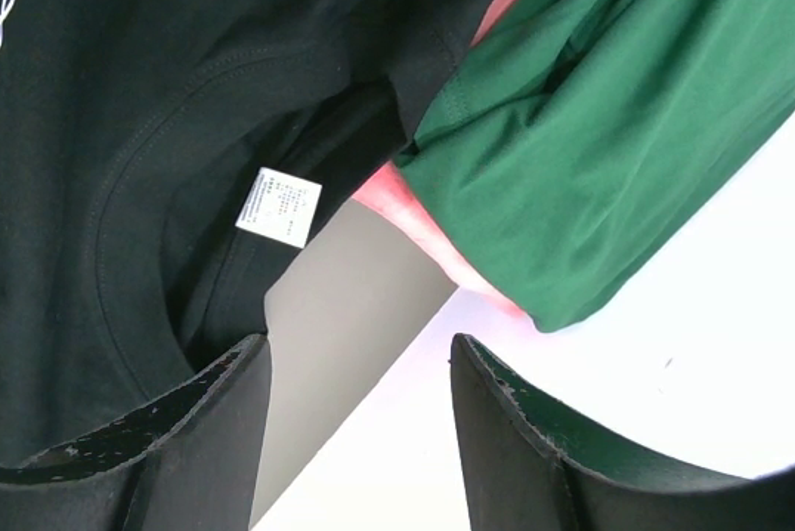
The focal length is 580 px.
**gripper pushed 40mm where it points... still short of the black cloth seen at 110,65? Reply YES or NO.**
YES

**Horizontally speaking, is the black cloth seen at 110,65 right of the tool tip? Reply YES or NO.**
NO

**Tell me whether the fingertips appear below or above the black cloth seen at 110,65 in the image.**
below

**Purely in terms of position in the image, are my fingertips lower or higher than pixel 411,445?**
higher

